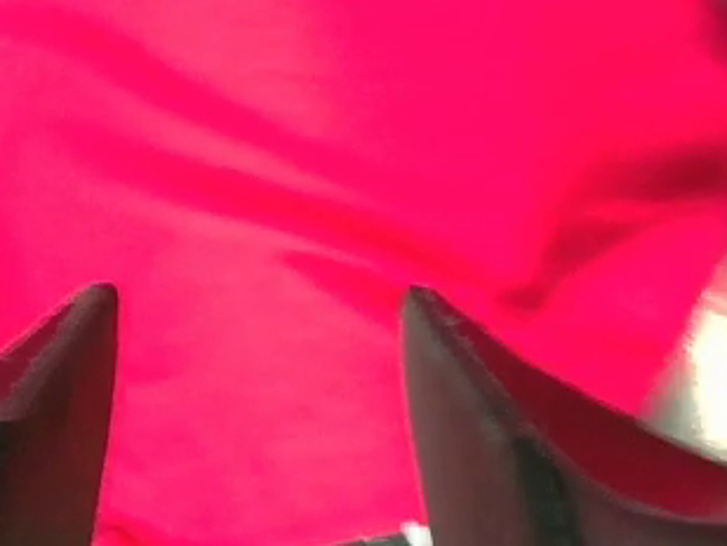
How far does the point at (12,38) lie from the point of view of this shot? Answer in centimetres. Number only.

39.6

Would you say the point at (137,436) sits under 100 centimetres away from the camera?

yep

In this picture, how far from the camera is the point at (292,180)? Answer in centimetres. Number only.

30.8

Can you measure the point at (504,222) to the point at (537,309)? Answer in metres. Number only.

0.026

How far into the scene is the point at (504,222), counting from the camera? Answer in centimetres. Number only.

25.9

